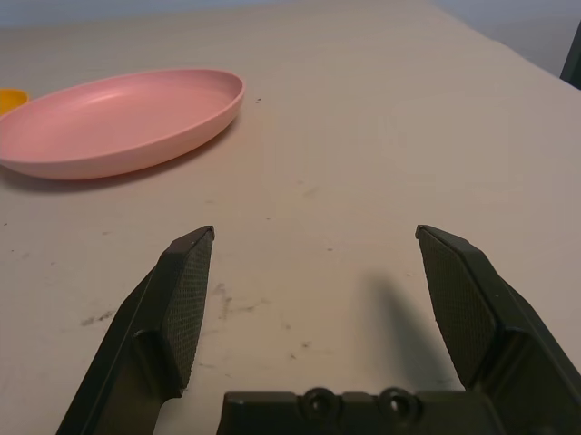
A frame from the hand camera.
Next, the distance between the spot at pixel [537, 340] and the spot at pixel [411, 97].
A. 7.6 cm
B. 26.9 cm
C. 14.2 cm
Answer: B.
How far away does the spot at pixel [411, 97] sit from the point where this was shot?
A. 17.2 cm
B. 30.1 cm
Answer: B.
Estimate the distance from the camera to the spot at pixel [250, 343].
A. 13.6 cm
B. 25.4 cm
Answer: A.
